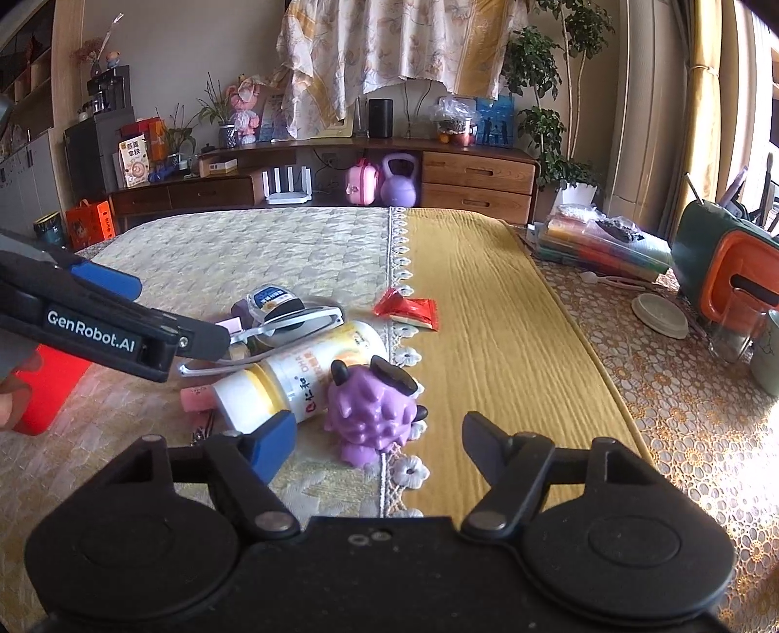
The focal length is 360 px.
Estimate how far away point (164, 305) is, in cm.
34.9
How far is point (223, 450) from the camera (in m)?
0.080
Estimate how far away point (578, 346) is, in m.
0.298
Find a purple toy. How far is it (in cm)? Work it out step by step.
Location: (371, 407)
Edges: (349, 367), (391, 444)
Size in pixels = √((391 − 349)² + (444 − 367)²) = 88 px
Physical size ≈ 4.8 cm
Distance = focal length × physical size ÷ size in pixels = 360 × 4.8 ÷ 88 = 19.6 cm
